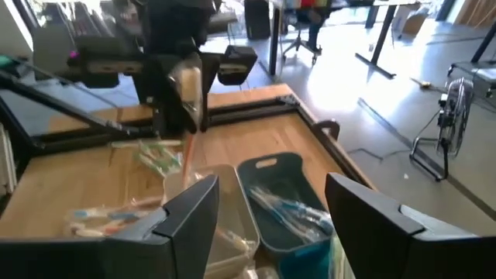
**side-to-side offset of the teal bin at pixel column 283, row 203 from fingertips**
About 47 mm right, I think.

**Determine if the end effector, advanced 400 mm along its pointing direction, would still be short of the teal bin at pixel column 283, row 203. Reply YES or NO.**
NO.

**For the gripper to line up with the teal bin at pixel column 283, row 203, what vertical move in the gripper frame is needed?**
A correction of 228 mm down.

